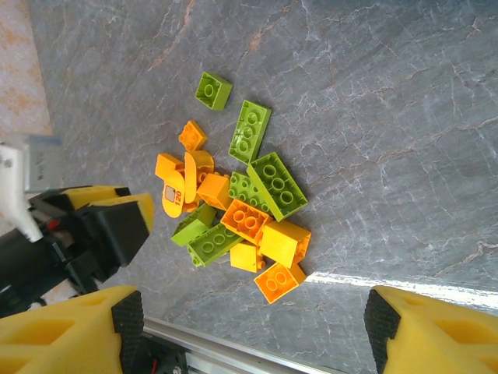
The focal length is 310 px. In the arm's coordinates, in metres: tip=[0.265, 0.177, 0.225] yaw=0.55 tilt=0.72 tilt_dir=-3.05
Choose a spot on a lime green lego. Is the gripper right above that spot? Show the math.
Lime green lego: pixel (213, 89)
Spot straight below the gripper: (404, 195)
Gap right in the image: about -0.195 m
Gap up in the image: about 0.099 m
Image right, in the arm's axes = (cos(yaw), sin(yaw)) = (cos(0.55), sin(0.55)) = (0.853, 0.523)
Image up, in the arm's axes = (-sin(yaw), cos(yaw)) = (-0.523, 0.853)
Move = gap right * image right + gap up * image up = -0.195 * (0.853, 0.523) + 0.099 * (-0.523, 0.853) = (-0.218, -0.018) m
New position = tip + move = (0.265, 0.177) + (-0.218, -0.018) = (0.047, 0.159) m
Length of the move = sqrt((-0.218)^2 + (-0.018)^2) = 0.219 m
Lined up (within 0.02 m)? 0.219 >= 0.02, so no
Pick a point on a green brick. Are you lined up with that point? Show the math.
Green brick: pixel (254, 116)
Spot straight below the gripper: (404, 195)
Gap right in the image: about -0.149 m
Gap up in the image: about 0.069 m
Image right, in the arm's axes = (cos(yaw), sin(yaw)) = (cos(0.55), sin(0.55)) = (0.853, 0.523)
Image up, in the arm's axes = (-sin(yaw), cos(yaw)) = (-0.523, 0.853)
Move = gap right * image right + gap up * image up = -0.149 * (0.853, 0.523) + 0.069 * (-0.523, 0.853) = (-0.163, -0.019) m
New position = tip + move = (0.265, 0.177) + (-0.163, -0.019) = (0.102, 0.158) m
Length of the move = sqrt((-0.163)^2 + (-0.019)^2) = 0.164 m
Lined up (within 0.02 m)? 0.164 >= 0.02, so no
